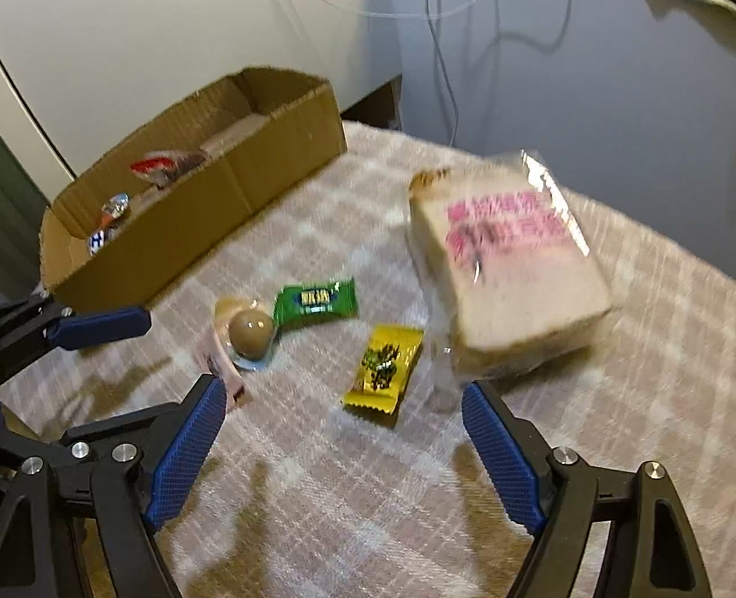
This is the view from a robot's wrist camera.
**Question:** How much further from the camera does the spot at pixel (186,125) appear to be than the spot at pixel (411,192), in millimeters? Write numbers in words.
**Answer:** One hundred eleven millimetres

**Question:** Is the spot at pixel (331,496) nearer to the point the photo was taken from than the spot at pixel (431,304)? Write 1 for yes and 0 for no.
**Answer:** 1

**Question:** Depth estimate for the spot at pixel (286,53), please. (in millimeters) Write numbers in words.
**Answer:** Four hundred twenty millimetres

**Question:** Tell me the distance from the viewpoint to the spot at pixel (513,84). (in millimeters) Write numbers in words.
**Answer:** Five hundred twelve millimetres

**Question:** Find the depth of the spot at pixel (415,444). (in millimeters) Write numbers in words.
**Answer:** One hundred forty-nine millimetres

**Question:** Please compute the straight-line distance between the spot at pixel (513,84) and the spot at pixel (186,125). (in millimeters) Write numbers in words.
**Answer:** Five hundred forty-two millimetres

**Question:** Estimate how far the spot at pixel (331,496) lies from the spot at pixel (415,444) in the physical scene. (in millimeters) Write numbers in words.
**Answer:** Forty-four millimetres

